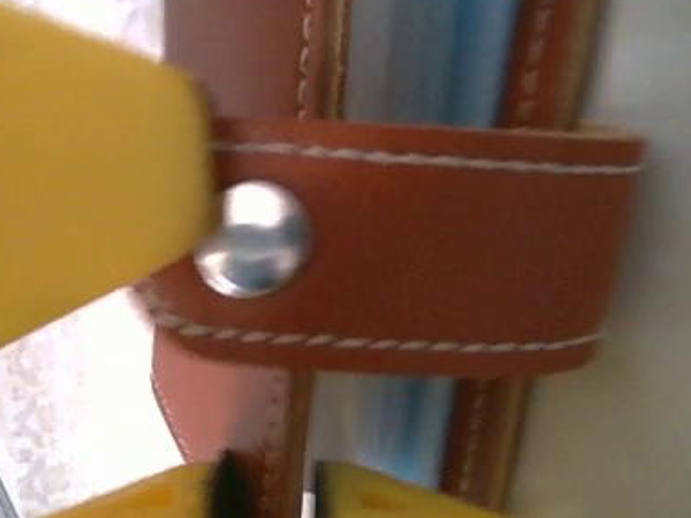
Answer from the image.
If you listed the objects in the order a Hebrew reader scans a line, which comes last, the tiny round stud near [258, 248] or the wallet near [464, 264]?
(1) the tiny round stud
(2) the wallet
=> 1
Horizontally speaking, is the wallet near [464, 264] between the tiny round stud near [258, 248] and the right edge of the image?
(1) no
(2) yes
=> 2
